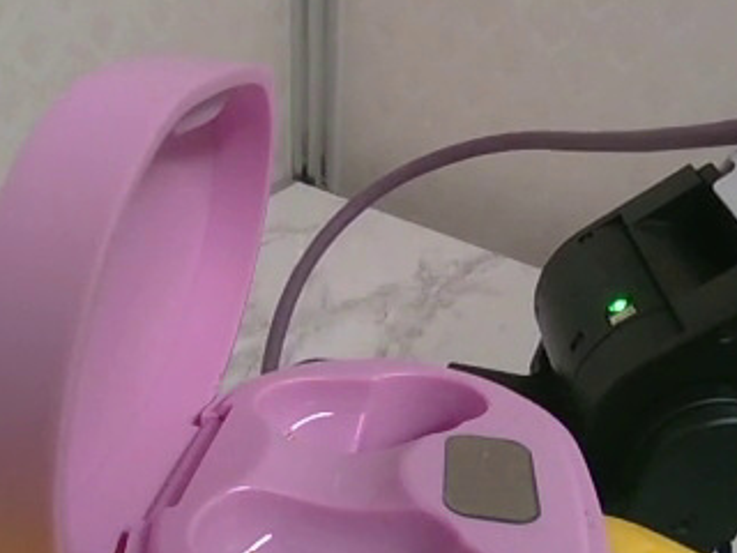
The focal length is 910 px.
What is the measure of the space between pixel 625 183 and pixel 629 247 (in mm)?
580

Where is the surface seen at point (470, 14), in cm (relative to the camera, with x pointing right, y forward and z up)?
(9.3, 82.5, 23.6)

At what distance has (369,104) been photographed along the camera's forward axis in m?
0.928

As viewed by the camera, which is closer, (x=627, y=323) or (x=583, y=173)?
(x=627, y=323)

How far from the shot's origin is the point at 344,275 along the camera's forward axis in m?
0.776

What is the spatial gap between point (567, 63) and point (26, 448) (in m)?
0.777

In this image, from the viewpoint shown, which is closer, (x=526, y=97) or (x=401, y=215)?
(x=526, y=97)

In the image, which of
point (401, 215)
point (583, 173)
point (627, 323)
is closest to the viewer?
point (627, 323)

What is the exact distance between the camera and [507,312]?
739mm

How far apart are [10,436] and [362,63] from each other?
2.872ft

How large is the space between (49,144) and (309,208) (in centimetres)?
81.4

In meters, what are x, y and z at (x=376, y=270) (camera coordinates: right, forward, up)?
(0.007, 0.786, 0.005)

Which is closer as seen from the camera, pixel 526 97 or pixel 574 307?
pixel 574 307

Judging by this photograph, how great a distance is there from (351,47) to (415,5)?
0.293 feet

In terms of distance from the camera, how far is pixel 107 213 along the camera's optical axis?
0.215ft

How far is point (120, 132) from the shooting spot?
0.229ft

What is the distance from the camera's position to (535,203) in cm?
86.4

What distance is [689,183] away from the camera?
0.825 feet

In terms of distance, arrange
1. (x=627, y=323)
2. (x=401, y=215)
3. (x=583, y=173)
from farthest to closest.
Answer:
(x=401, y=215) > (x=583, y=173) > (x=627, y=323)

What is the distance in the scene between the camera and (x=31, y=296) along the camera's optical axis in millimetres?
65

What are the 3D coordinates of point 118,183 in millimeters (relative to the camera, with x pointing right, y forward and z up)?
(-18, 67, 7)

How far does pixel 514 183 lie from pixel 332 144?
21.0cm

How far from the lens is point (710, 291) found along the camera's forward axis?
0.218 metres
